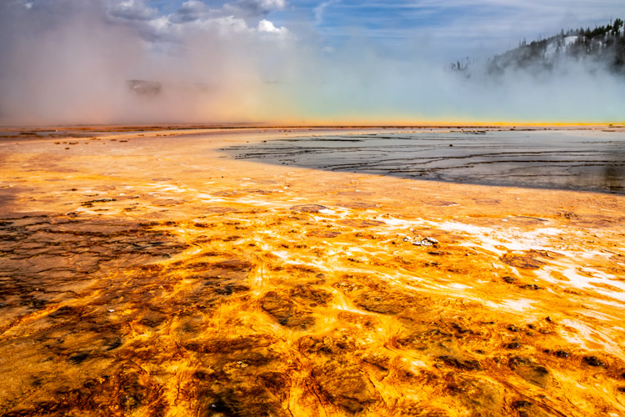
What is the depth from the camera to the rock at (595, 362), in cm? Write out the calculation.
Opposite edges: (583, 359), (605, 363)
True size across the view ≈ 12.5 cm
Size in the image = √((605 − 583)² + (363 − 359)²) = 22 px
Focal length ≈ 420 px
Distance from the camera = focal length × true size ÷ size in the image = 420 × 12.5 ÷ 22 = 238.6 cm
